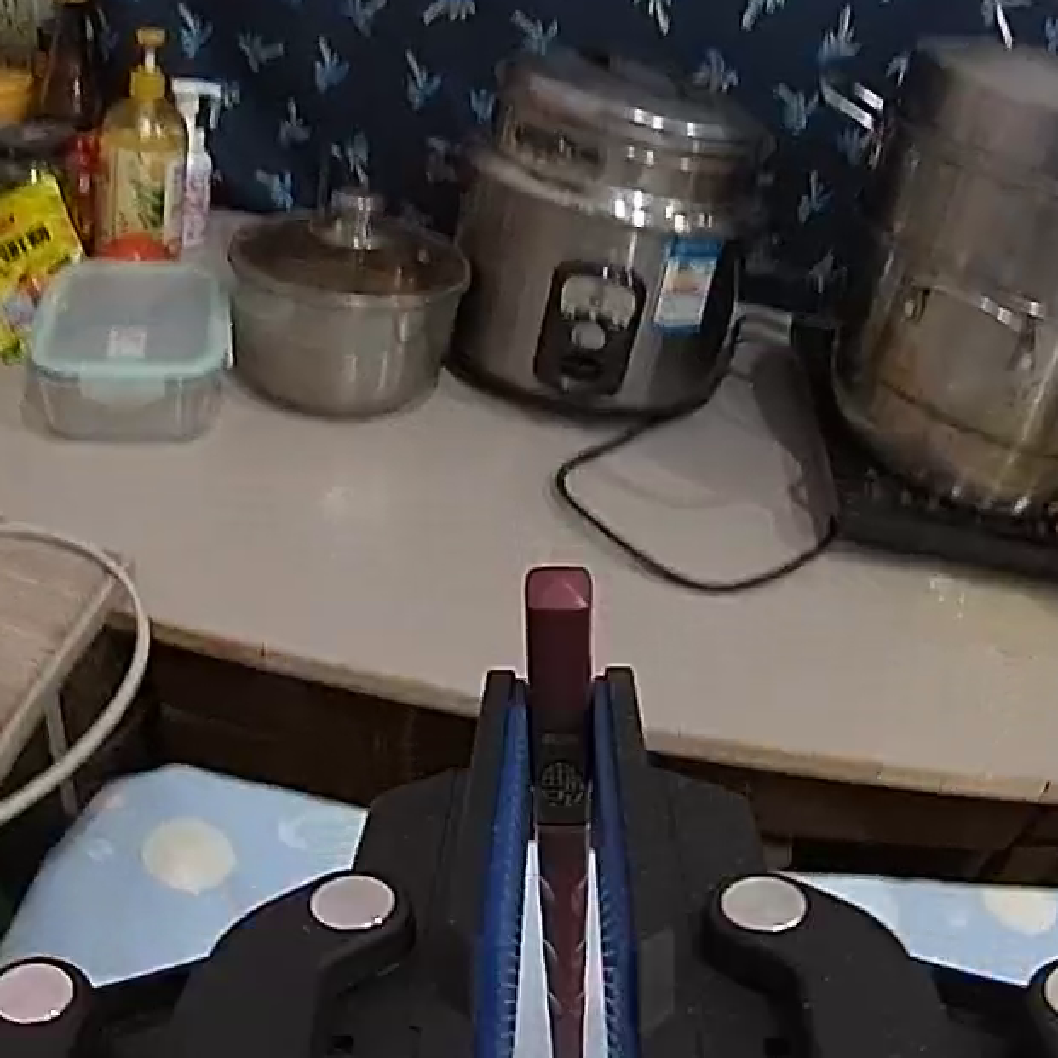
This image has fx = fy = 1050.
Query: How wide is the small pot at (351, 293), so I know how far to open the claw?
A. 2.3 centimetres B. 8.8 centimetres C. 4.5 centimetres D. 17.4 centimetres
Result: D
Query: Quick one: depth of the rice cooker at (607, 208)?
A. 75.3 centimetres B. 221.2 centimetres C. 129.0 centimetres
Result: A
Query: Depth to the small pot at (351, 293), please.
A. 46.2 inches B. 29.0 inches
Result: B
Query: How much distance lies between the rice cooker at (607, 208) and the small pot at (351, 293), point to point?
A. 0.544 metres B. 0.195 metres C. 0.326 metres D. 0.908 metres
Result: B
